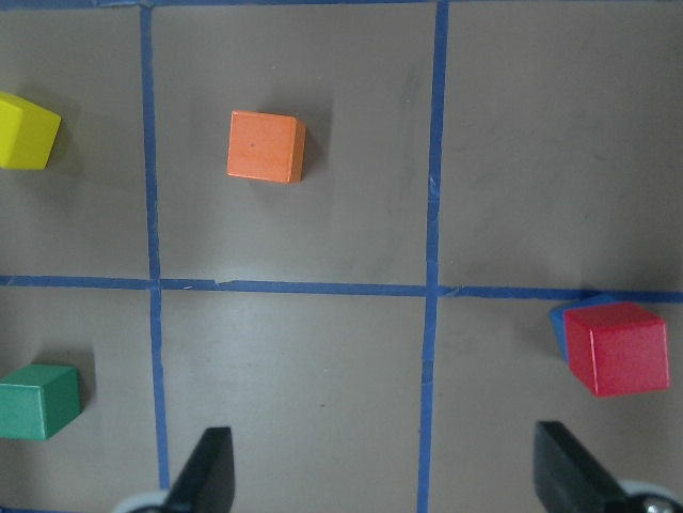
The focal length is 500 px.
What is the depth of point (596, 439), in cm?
43.5
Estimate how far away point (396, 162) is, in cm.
41.1
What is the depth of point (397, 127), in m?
0.41
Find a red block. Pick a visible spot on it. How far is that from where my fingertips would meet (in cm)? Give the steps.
Where the fingertips would meet: at (380, 435), depth ≈ 16.0 cm
Red block: at (615, 341), depth ≈ 32.7 cm
Forward = object depth - fingertip depth = 32.7 - 16.0 = 16.7 cm
Right of the fingertips ≈ 16.8 cm
Down from the fingertips ≈ -0.2 cm
Straight-line distance = sqrt(forward^2 + right^2 + down^2) = sqrt(16.7^2 + 16.8^2 + (-0.2)^2) = 23.7 cm
